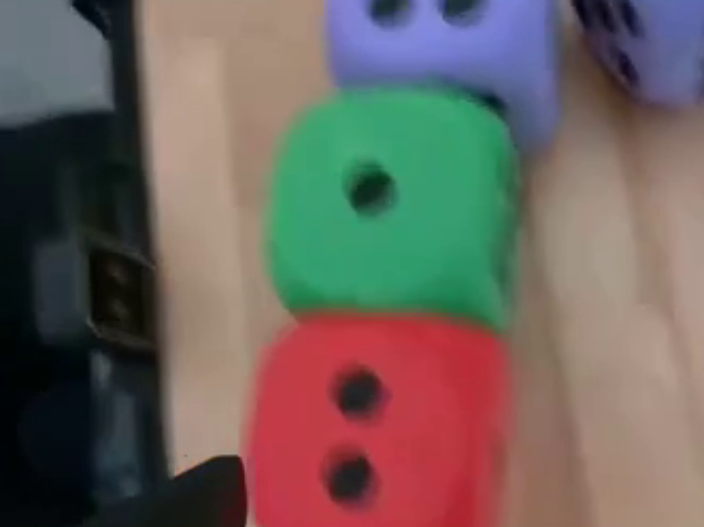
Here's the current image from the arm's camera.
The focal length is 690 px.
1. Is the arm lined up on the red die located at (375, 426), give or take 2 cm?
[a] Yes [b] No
[b]
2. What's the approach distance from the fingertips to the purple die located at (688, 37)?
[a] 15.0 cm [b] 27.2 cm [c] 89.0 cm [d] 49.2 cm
[a]
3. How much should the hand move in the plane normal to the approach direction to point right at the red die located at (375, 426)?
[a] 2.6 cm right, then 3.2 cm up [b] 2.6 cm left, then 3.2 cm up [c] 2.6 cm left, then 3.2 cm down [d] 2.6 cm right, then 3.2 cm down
[c]
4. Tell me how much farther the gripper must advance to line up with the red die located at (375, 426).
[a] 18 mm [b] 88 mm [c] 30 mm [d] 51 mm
[b]
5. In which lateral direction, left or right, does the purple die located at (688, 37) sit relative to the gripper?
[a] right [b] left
[a]
